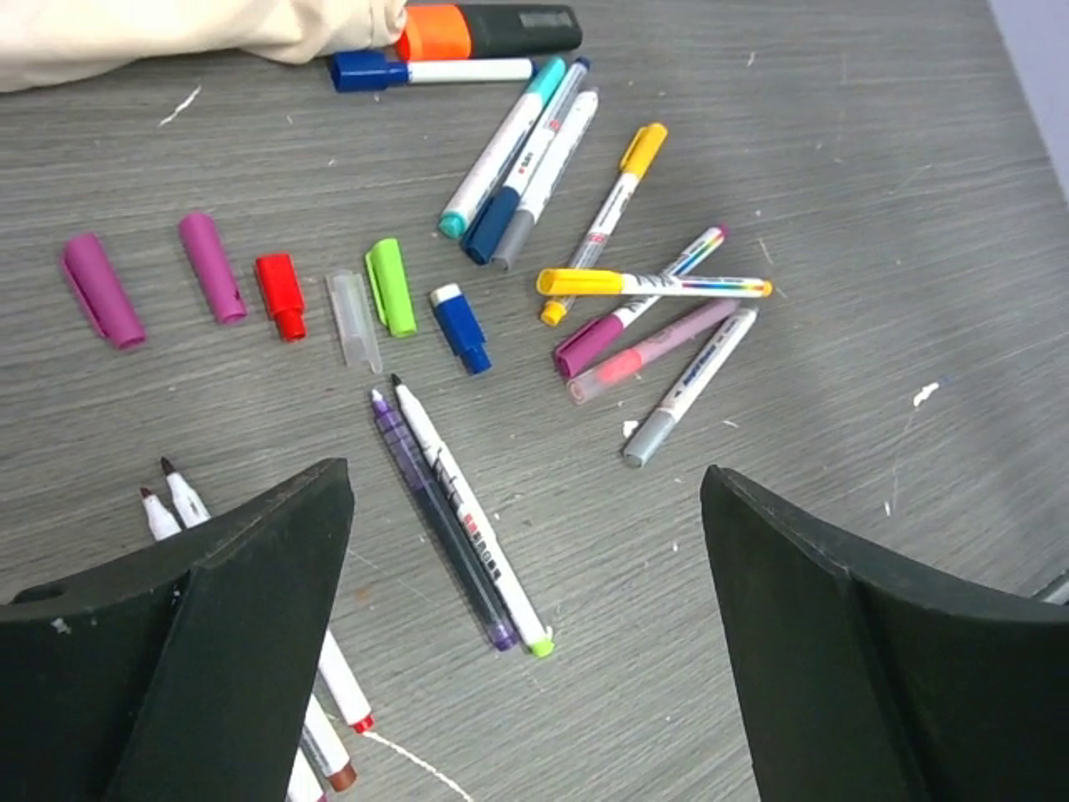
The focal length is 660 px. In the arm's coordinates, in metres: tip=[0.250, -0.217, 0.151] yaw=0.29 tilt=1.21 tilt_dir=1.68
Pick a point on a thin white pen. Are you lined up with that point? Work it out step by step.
Thin white pen: pixel (480, 533)
Spot straight below the gripper: (388, 529)
Gap right in the image: about 0.035 m
Gap up in the image: about 0.000 m
Image right, in the arm's axes = (cos(yaw), sin(yaw)) = (cos(0.29), sin(0.29)) = (0.958, 0.286)
Image up, in the arm's axes = (-sin(yaw), cos(yaw)) = (-0.286, 0.958)
Move = gap right * image right + gap up * image up = 0.035 * (0.958, 0.286) + 0.000 * (-0.286, 0.958) = (0.034, 0.010) m
Goal = tip + move = (0.250, -0.217) + (0.034, 0.010) = (0.284, -0.207) m
Distance to move = sqrt(0.034^2 + 0.010^2) = 0.035 m
Lined up (within 0.02 m)? 0.035 >= 0.02, so no
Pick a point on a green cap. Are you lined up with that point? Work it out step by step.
Green cap: pixel (385, 259)
Spot straight below the gripper: (388, 529)
Gap right in the image: about -0.014 m
Gap up in the image: about 0.112 m
Image right, in the arm's axes = (cos(yaw), sin(yaw)) = (cos(0.29), sin(0.29)) = (0.958, 0.286)
Image up, in the arm's axes = (-sin(yaw), cos(yaw)) = (-0.286, 0.958)
Move = gap right * image right + gap up * image up = -0.014 * (0.958, 0.286) + 0.112 * (-0.286, 0.958) = (-0.045, 0.103) m
Goal = tip + move = (0.250, -0.217) + (-0.045, 0.103) = (0.205, -0.114) m
Distance to move = sqrt((-0.045)^2 + 0.103^2) = 0.112 m
Lined up (within 0.02 m)? 0.112 >= 0.02, so no
